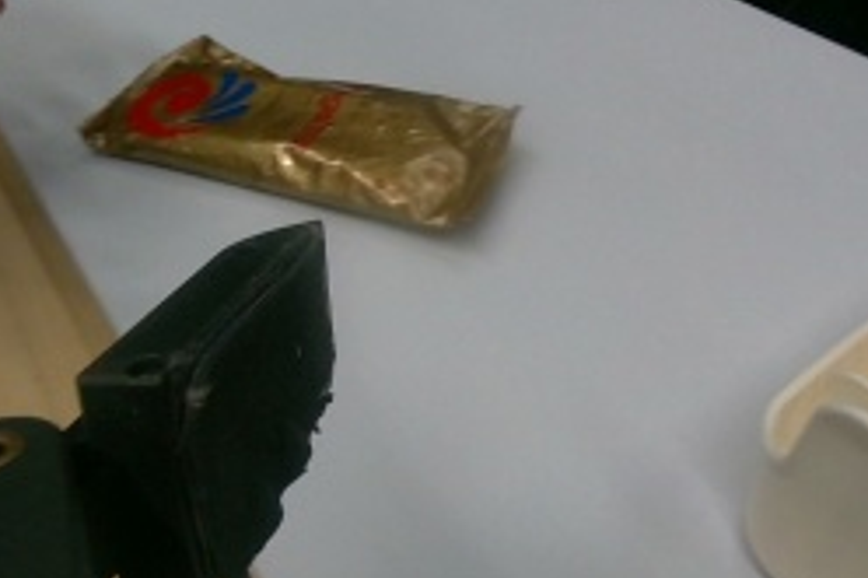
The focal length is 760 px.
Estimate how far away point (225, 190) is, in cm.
35.9
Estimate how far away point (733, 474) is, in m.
0.259
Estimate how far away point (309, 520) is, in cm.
23.3
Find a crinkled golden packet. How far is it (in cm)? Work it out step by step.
Pixel: (369, 148)
Endpoints: (123, 88), (495, 172)
Apparent size = sqrt((495 - 123)^2 + (172 - 88)^2) = 381 px
True size: about 19.3 cm
Depth = focal length * true size / apparent size = 760 * 19.3 / 381 = 38.5 cm
